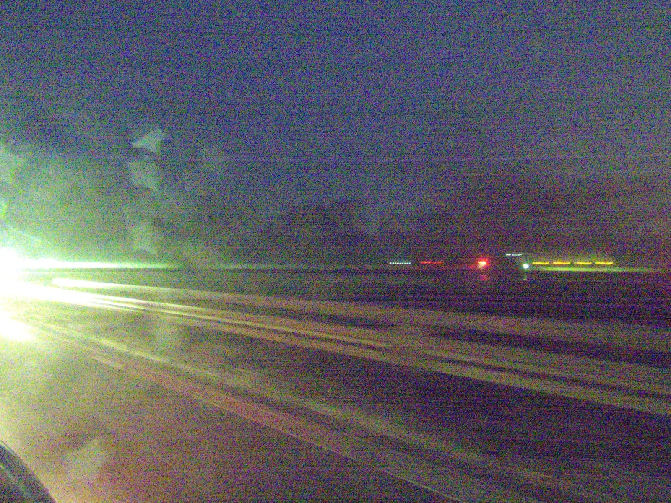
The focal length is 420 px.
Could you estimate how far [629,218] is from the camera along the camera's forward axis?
6.89 meters

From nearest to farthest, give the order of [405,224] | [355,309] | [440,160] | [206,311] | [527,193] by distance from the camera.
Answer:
[440,160]
[527,193]
[405,224]
[206,311]
[355,309]

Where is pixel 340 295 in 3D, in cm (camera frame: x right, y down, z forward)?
(20, 168, 1650)

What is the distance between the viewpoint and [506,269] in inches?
307

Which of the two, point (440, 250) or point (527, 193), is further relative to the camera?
point (440, 250)

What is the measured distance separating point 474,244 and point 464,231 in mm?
343

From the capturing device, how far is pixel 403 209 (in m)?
9.60

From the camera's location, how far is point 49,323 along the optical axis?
903 cm

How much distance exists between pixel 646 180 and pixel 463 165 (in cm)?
347

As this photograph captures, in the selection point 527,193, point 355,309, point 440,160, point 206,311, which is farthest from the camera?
point 355,309

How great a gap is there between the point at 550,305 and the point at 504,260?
1.28 meters

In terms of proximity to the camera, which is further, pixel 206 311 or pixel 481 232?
pixel 206 311

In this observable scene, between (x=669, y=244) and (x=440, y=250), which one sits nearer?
(x=669, y=244)

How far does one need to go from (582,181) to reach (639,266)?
1744 mm

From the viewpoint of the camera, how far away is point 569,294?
7110 millimetres

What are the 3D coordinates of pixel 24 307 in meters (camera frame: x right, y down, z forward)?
(-8.92, 1.56, 12.08)

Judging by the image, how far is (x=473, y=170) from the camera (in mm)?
8041

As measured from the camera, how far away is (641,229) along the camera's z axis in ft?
22.3

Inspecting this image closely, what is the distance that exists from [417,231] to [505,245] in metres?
1.89

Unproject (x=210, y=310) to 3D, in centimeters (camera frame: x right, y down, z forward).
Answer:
(-357, 165, 1202)

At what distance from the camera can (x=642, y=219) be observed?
6965 millimetres

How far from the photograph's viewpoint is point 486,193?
7535 mm

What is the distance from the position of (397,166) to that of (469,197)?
5.01 ft
